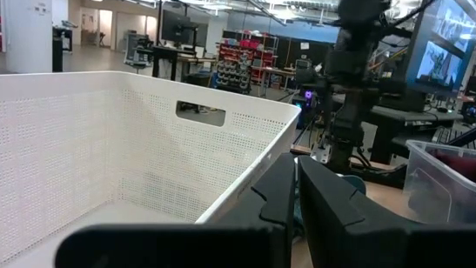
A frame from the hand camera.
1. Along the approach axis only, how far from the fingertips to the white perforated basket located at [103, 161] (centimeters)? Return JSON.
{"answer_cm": 27}
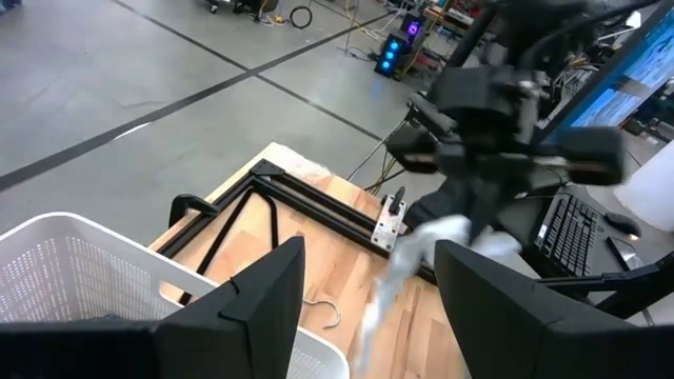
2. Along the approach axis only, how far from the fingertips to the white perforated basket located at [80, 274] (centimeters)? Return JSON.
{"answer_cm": 24}
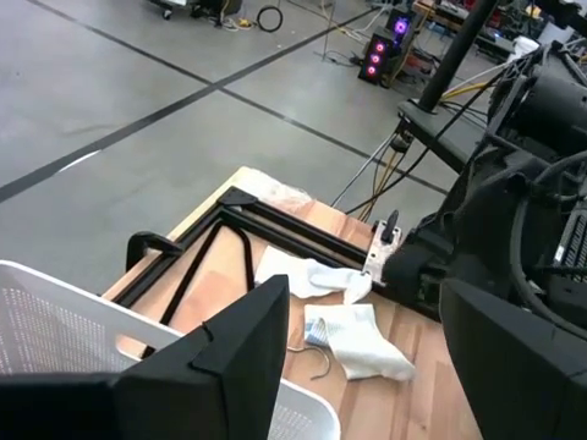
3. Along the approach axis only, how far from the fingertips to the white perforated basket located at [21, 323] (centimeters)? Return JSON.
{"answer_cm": 24}
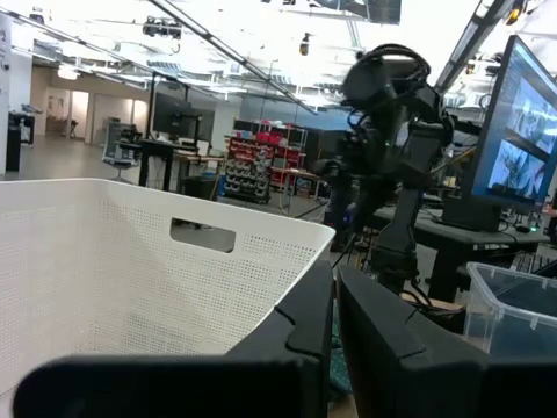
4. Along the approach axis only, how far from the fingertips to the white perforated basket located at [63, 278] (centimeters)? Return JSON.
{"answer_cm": 25}
